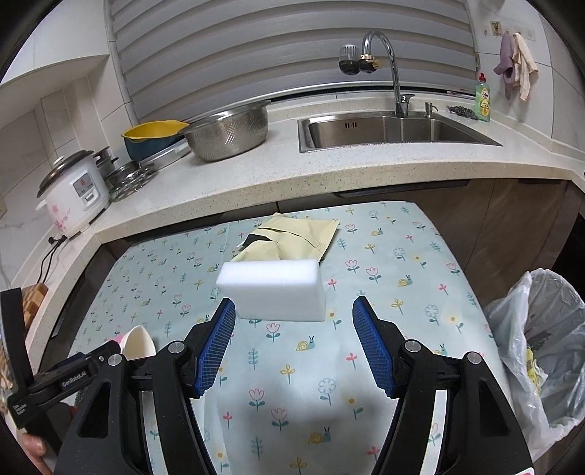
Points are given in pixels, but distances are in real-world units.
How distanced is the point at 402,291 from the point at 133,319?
39.5 cm

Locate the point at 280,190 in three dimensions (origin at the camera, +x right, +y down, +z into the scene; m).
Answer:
(-0.023, -0.094, 0.380)

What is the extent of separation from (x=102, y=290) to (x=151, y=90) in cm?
88.1

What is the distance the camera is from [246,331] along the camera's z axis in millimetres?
243

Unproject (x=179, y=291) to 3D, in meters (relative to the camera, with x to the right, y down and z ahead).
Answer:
(-0.176, 0.071, 0.314)

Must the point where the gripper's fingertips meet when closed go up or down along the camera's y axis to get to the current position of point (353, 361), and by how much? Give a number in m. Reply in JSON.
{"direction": "down", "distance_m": 0.075}

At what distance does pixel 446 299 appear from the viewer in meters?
0.21

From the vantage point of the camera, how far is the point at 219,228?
0.42 m

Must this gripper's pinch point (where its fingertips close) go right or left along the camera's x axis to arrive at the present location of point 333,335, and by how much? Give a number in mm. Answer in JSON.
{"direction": "right", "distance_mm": 40}

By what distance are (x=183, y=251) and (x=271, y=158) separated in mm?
265

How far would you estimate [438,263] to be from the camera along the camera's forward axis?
0.25 metres

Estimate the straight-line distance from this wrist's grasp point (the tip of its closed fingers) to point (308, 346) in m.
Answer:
0.11

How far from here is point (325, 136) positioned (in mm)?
758

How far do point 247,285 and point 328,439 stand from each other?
16.3cm

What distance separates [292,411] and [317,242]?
0.21 m

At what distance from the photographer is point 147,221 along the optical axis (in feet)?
1.37

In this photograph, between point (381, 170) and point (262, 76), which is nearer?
point (381, 170)

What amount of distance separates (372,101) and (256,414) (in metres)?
0.99

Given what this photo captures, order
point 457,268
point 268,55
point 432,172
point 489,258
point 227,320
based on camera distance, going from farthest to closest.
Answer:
point 268,55, point 489,258, point 432,172, point 457,268, point 227,320

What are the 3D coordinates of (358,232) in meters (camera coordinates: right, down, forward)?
(0.096, -0.020, 0.330)

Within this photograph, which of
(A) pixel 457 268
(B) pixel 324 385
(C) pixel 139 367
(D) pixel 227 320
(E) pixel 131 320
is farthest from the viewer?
(E) pixel 131 320

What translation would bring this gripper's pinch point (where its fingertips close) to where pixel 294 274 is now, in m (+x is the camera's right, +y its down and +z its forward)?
(0.000, -0.011, 0.071)

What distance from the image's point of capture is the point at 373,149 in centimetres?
40.2

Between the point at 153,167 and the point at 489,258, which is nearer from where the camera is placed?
the point at 489,258

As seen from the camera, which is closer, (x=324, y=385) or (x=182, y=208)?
(x=324, y=385)

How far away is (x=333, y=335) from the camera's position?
0.22m

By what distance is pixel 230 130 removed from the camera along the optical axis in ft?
1.59
